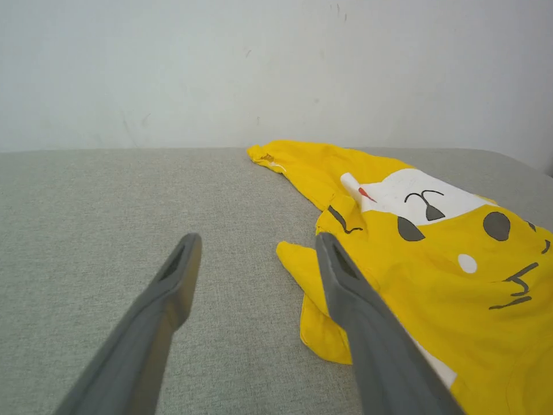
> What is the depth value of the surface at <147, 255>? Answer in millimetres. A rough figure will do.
242 millimetres.
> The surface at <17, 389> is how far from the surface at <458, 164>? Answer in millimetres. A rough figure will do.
599 millimetres.
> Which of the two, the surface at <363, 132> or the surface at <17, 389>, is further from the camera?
The surface at <363, 132>.
